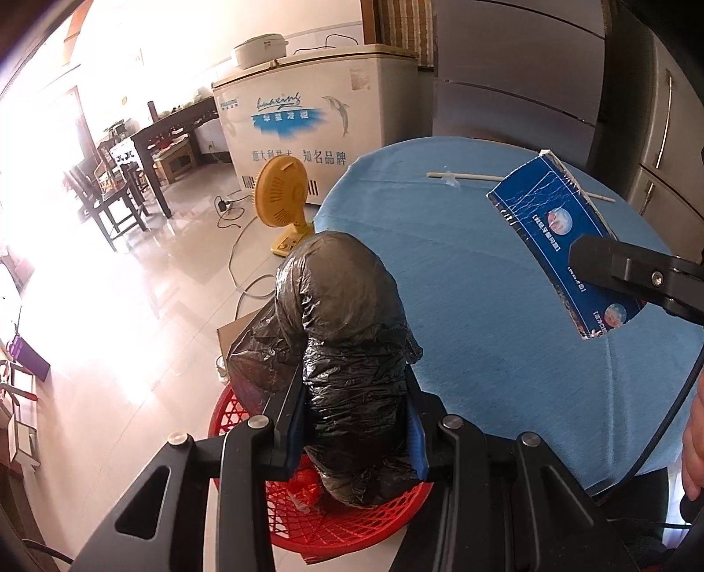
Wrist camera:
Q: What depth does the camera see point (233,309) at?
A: 107.7 cm
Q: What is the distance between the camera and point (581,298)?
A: 9.9 cm
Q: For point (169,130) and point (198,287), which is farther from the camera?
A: Point (169,130)
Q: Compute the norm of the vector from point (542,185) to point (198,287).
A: 138.4 cm
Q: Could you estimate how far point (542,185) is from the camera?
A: 10.4 cm
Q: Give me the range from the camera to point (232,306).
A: 108.5 cm
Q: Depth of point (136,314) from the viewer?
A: 112.8 cm
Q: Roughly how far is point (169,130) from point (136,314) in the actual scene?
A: 143.8 cm
